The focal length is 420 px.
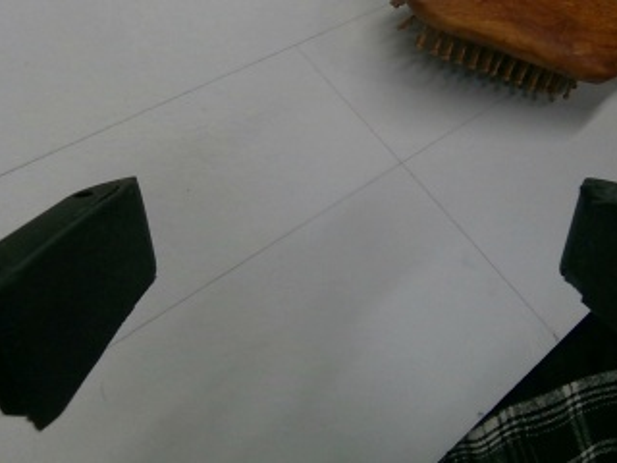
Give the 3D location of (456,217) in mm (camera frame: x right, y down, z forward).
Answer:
(71, -7, 199)

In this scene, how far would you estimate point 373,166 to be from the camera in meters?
0.207

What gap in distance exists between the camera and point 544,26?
195 mm

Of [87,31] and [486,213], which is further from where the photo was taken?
[87,31]

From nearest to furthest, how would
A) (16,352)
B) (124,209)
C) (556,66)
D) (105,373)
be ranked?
(16,352) → (124,209) → (105,373) → (556,66)

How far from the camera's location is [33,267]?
0.205 ft

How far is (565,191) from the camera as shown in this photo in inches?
8.24

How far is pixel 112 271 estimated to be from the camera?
0.081m

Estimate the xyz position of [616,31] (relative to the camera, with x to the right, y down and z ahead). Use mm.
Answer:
(157, -102, 205)

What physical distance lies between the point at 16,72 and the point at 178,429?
0.189m

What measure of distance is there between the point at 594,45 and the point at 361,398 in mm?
202

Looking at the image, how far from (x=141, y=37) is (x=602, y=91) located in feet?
0.874

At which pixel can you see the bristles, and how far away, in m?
(488, 60), 0.211 m

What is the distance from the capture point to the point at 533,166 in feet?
0.703

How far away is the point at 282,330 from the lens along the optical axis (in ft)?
0.559

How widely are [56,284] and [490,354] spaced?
0.163 metres

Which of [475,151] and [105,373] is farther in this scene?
[475,151]

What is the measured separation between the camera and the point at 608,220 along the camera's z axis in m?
0.075
